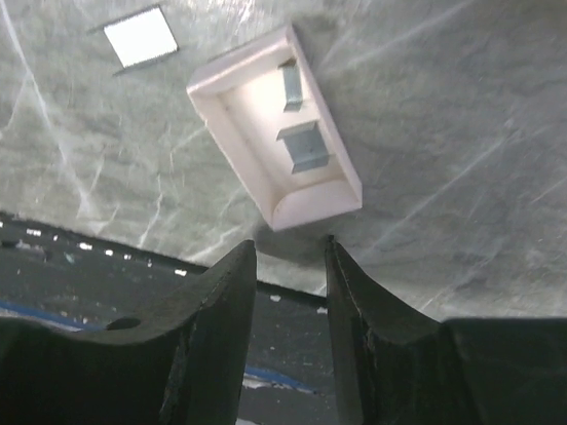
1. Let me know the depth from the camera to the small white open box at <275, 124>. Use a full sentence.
Measured from the camera, the small white open box at <275, 124> is 4.8 in away.
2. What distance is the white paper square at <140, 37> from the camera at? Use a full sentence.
The scene depth at the white paper square at <140, 37> is 4.5 in.
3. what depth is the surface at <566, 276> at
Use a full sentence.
The camera is separated from the surface at <566, 276> by 5.4 in.
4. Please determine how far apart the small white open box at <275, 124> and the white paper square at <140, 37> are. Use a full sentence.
As the crow flies, the small white open box at <275, 124> to the white paper square at <140, 37> is 1.8 in.
